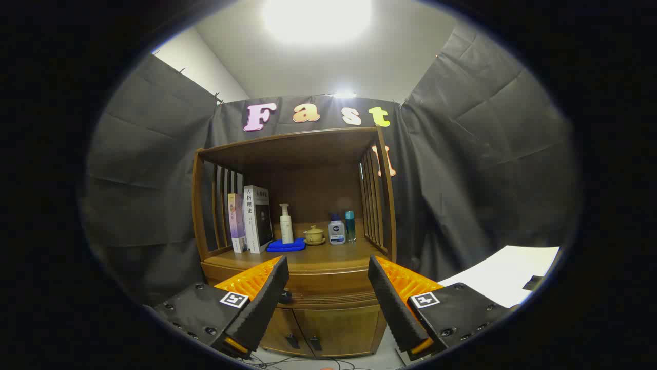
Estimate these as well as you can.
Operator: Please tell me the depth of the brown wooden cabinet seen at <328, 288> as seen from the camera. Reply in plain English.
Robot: I'd say 13.5 inches.
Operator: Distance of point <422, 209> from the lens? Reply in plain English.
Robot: I'd estimate 42.4 inches.
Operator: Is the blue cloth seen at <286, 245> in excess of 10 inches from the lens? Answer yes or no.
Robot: yes
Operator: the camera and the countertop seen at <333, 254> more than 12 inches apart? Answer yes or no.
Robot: yes
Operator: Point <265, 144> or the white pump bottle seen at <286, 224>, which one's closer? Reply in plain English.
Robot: Point <265, 144> is closer.
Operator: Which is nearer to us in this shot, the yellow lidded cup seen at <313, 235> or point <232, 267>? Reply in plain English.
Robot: I'd say point <232, 267>.
